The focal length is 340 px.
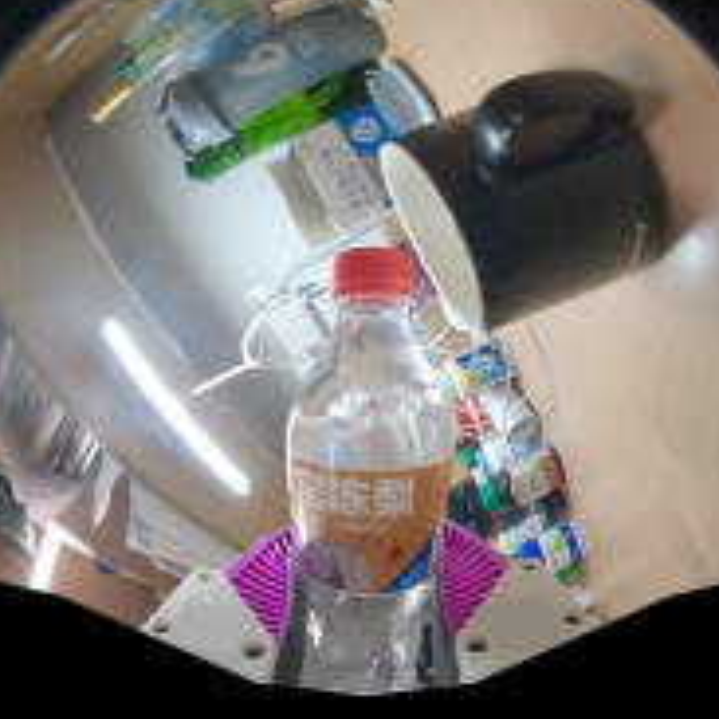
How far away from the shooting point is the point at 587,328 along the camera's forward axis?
20.7 cm

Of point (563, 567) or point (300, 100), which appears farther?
point (563, 567)

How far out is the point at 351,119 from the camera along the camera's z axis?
0.310 metres

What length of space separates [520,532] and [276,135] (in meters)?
0.685

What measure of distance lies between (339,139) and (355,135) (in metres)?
0.017

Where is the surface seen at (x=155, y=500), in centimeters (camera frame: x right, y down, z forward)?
(-26.2, 17.4, 35.1)

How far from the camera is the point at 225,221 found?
564mm

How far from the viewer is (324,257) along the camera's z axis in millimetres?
621

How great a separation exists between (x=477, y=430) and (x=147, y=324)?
567 mm

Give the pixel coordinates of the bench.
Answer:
[104, 241]

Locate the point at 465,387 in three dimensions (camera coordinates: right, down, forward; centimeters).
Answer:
(13.6, 3.4, 42.7)

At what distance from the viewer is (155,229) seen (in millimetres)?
543

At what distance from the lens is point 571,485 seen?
0.350 m

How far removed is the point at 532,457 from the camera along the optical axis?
1.269ft

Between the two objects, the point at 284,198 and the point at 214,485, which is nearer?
the point at 284,198

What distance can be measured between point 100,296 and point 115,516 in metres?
0.489

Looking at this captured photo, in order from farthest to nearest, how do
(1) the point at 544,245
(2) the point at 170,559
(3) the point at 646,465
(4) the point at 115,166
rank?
(4) the point at 115,166 > (2) the point at 170,559 > (3) the point at 646,465 > (1) the point at 544,245

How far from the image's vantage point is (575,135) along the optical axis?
7.9 cm
